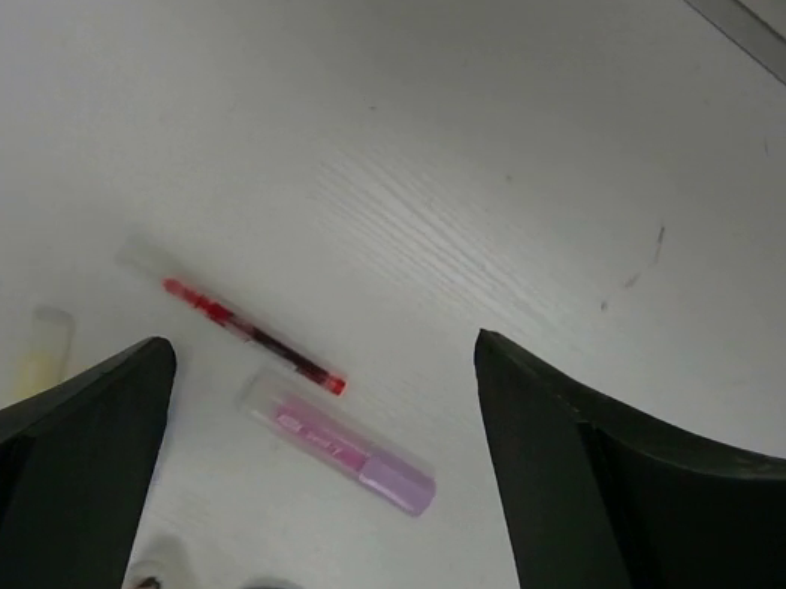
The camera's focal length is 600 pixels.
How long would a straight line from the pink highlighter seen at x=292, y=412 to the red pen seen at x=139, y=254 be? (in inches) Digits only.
4.7
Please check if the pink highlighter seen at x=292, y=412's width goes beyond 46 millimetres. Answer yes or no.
No.
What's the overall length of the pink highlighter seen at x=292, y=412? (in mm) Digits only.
118
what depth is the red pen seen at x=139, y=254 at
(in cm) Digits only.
32.3
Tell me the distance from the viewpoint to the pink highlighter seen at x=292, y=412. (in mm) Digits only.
322
